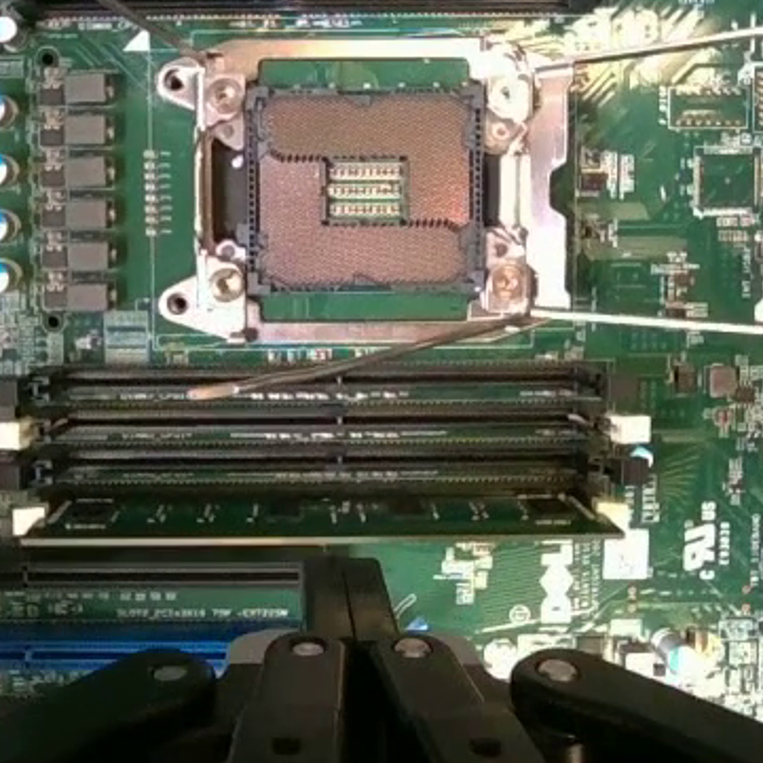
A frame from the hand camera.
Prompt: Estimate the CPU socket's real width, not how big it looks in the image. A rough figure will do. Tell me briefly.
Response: Just about 6 cm.

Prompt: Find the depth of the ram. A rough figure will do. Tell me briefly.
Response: 20 cm or so.

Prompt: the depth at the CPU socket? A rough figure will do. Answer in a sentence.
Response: I'd estimate 21 cm.

